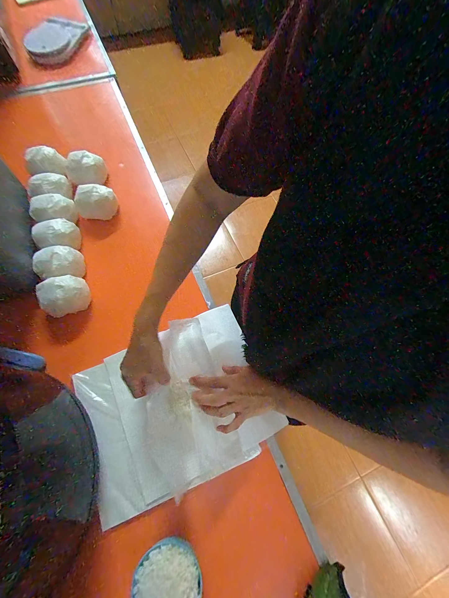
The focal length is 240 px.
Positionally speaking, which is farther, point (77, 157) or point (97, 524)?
point (77, 157)

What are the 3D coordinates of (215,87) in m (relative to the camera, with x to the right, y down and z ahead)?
(-0.021, -0.495, 0.572)

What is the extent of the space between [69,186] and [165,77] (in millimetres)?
320

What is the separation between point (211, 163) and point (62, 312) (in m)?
0.413

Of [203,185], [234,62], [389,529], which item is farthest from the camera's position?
[389,529]

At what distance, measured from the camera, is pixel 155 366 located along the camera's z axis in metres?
0.393

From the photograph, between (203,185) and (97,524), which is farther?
(97,524)

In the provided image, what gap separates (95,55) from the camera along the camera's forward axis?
2.716ft

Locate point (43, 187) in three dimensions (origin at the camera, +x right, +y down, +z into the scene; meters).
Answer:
(-0.406, -0.251, 0.548)

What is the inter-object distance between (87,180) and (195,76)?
34.0 cm

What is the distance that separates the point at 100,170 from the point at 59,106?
1.588 feet

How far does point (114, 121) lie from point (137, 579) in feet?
4.387

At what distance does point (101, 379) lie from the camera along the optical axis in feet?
1.500

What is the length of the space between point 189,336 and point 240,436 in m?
0.192

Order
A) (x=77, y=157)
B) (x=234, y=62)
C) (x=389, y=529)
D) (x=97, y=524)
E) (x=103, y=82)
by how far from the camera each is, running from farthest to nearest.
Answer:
(x=389, y=529) > (x=103, y=82) > (x=77, y=157) > (x=234, y=62) > (x=97, y=524)

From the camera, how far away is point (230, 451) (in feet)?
1.331

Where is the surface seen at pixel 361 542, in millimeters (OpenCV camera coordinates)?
(515, 915, 919)

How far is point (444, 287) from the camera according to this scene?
29.4 centimetres

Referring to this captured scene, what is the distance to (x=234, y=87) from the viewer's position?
58.8 centimetres

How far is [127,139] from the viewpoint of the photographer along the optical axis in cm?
110.2

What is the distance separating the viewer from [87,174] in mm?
597

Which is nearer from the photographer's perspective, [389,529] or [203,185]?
[203,185]

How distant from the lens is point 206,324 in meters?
0.486
